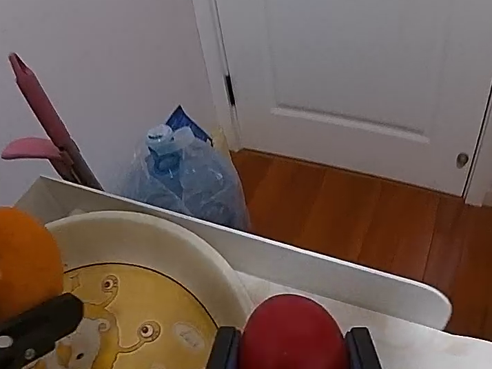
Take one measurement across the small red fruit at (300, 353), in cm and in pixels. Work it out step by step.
Physical size: about 2.8 cm
Edge pixels: (240, 353), (346, 353)
Apparent size = 346 - 240 = 106 px
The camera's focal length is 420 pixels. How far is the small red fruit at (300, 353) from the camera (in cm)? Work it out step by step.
Depth = focal length * physical size / apparent size = 420 * 2.8 / 106 = 11.1 cm
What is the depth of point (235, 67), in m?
1.175
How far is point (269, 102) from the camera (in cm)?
124.2
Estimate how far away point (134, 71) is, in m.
0.915
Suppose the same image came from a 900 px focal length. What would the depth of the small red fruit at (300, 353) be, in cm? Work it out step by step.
Depth = focal length * physical size / apparent size = 900 * 2.8 / 106 = 23.8 cm
